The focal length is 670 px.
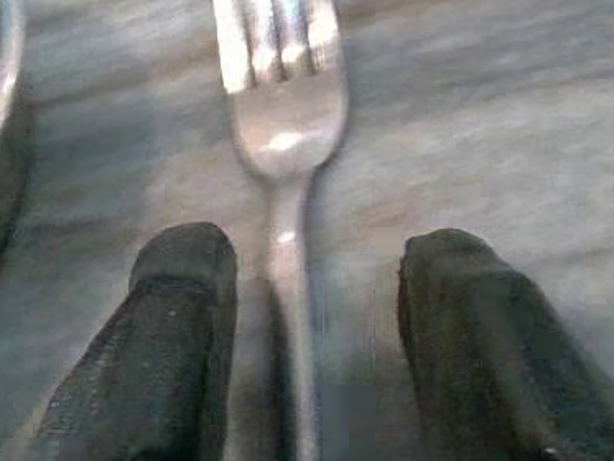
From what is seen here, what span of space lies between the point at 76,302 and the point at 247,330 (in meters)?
0.030

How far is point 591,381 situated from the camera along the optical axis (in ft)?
0.235

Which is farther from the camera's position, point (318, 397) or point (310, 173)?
point (310, 173)

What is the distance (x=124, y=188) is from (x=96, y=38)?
0.051 metres

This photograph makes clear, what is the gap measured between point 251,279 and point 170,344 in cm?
5.1

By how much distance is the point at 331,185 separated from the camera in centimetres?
11.5

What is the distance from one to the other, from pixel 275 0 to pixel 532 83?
0.205 ft

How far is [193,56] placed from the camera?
0.463 feet

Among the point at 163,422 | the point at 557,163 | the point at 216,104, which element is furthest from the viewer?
the point at 216,104

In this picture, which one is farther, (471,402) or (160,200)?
(160,200)

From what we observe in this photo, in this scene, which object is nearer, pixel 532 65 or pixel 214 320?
pixel 214 320

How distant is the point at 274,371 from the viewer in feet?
0.353

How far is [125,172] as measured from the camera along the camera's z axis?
127 mm

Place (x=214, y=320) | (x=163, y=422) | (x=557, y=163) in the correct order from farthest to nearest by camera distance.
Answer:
(x=557, y=163) > (x=214, y=320) > (x=163, y=422)

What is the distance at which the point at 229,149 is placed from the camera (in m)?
0.128

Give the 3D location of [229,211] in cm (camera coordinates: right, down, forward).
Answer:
(-1.5, -0.4, 12.7)

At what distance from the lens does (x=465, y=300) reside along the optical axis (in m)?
0.084

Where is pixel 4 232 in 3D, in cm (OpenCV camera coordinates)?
(-5.7, 0.0, 12.3)

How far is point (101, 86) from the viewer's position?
14.5 cm

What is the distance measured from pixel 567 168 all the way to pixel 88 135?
92 mm

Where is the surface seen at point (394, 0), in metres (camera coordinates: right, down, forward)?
(0.017, -0.046, 0.135)

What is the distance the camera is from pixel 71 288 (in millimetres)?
113

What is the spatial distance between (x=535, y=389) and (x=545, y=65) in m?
0.068
